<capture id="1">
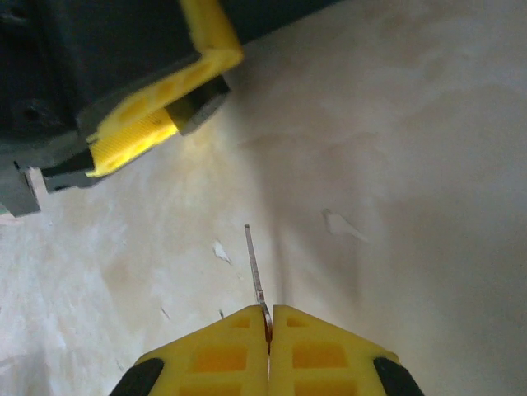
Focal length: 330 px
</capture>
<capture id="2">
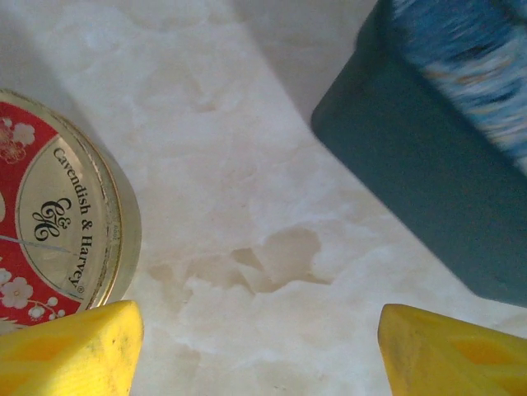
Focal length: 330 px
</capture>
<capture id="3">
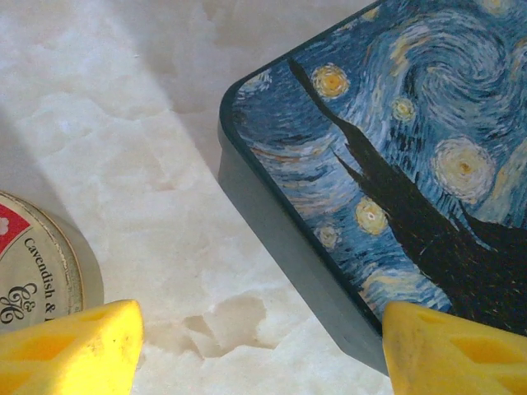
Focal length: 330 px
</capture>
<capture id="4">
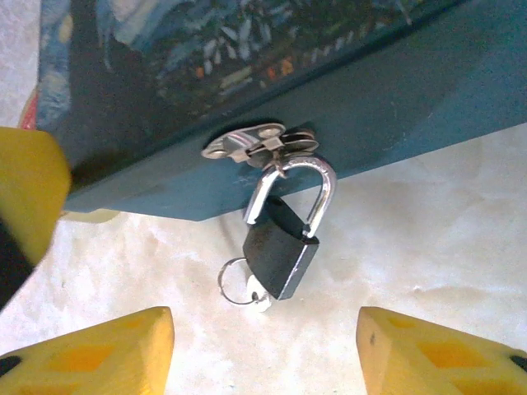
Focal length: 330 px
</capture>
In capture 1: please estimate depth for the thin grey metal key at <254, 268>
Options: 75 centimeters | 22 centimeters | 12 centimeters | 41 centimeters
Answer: 12 centimeters
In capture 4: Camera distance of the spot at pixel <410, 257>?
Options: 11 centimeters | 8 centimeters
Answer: 11 centimeters
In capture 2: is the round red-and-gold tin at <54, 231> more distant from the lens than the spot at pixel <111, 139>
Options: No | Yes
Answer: No
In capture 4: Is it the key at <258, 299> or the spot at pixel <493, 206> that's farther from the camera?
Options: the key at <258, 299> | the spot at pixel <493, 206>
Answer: the key at <258, 299>
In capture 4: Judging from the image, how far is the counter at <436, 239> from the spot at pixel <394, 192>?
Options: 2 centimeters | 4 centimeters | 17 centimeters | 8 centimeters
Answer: 2 centimeters
